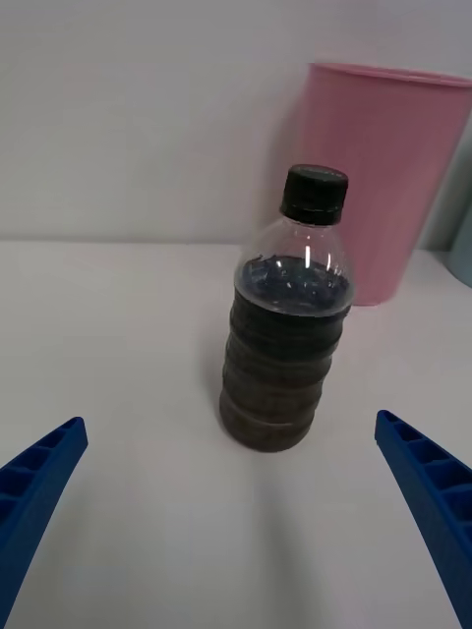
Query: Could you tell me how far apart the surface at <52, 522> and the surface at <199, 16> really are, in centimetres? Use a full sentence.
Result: The distance from the surface at <52, 522> to the surface at <199, 16> is 45.8 centimetres.
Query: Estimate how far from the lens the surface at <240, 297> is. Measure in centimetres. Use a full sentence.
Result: Relative to the camera, the surface at <240, 297> sits at a depth of 21.6 centimetres.
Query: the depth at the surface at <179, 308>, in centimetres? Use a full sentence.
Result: The surface at <179, 308> has a depth from the camera of 40.7 centimetres.
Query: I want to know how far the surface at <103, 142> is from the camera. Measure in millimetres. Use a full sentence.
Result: The surface at <103, 142> sits 445 millimetres from the camera.
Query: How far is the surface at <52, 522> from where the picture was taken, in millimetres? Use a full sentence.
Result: In camera coordinates, the surface at <52, 522> has a depth of 215 millimetres.
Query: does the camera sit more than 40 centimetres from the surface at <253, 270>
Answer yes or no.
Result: no
